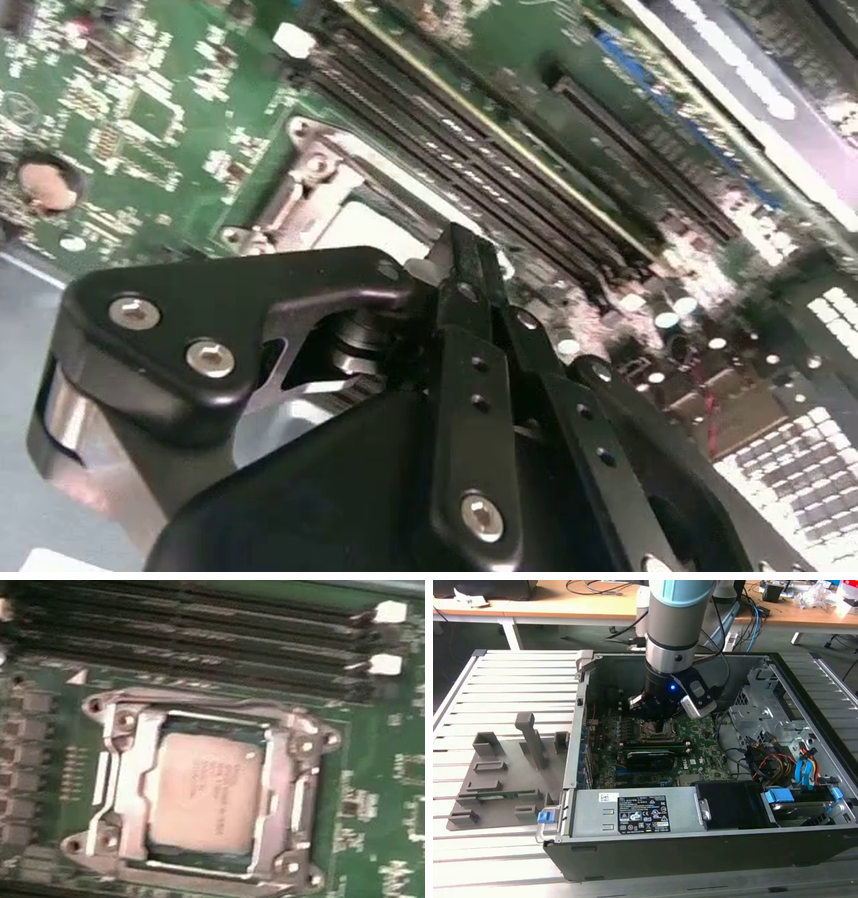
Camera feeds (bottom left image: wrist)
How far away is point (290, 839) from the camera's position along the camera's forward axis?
0.713 ft

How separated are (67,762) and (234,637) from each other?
0.086 m

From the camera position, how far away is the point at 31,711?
20.9 cm

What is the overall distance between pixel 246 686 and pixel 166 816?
0.062 metres

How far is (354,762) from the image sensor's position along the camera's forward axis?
8.99 inches

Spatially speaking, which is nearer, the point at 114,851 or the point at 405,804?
the point at 114,851

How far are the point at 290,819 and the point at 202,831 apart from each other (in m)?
0.035

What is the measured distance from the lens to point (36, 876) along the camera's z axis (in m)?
0.208

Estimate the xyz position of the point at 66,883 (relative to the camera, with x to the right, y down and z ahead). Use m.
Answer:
(-0.058, 0.058, 0.209)

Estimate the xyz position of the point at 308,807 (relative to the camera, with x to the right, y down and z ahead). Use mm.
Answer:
(37, 27, 219)

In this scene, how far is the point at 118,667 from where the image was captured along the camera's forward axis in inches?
8.49

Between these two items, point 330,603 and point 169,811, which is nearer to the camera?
point 169,811

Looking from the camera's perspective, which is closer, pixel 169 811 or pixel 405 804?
pixel 169 811

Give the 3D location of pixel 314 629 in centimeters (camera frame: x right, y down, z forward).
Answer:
(4.1, -4.5, 22.6)

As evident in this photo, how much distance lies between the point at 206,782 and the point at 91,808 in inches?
1.84

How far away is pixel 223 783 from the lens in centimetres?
21.2

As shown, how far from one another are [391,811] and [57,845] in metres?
0.136

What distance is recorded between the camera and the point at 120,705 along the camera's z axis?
0.704 ft

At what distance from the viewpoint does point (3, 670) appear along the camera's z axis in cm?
21.1

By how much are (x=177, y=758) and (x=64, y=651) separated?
0.207ft

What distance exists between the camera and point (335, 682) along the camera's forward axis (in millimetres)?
225
